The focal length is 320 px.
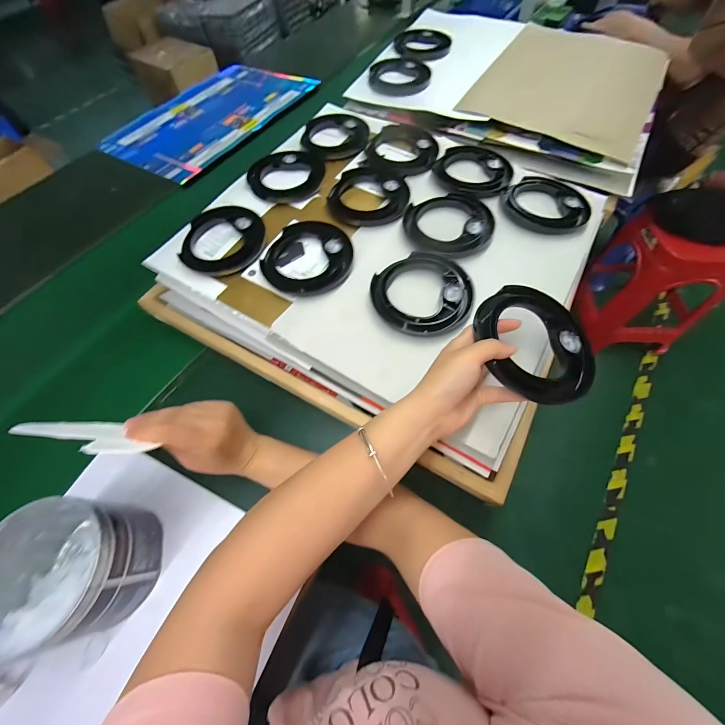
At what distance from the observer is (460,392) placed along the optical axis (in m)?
0.279

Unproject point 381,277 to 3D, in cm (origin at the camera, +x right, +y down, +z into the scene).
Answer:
(2.6, -11.6, 43.1)

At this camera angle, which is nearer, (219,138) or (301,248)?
(301,248)

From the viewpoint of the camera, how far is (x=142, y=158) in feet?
2.637

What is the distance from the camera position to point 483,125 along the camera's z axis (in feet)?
2.011

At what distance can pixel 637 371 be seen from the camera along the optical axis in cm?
127.7

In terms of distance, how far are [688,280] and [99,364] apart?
61.97 inches

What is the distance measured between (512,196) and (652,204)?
85.1cm

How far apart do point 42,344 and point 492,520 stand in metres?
1.265

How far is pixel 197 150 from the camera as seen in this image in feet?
2.661

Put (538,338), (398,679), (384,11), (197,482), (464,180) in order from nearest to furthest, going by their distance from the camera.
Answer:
1. (398,679)
2. (538,338)
3. (197,482)
4. (464,180)
5. (384,11)

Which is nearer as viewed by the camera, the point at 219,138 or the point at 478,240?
the point at 478,240

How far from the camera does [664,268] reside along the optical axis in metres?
1.006

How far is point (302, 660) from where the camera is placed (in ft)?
1.421

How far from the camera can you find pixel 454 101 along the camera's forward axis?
625 mm

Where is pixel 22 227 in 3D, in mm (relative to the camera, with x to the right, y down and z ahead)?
(-715, -282, 662)

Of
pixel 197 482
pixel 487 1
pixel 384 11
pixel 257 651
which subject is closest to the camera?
pixel 257 651

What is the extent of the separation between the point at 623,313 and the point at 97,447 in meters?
1.444

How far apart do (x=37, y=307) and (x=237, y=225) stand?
0.441 metres

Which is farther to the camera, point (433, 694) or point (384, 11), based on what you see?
point (384, 11)

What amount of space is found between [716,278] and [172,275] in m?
1.459

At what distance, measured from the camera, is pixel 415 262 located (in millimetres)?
439

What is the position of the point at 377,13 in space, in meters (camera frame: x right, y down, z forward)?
(0.064, -1.440, 1.300)
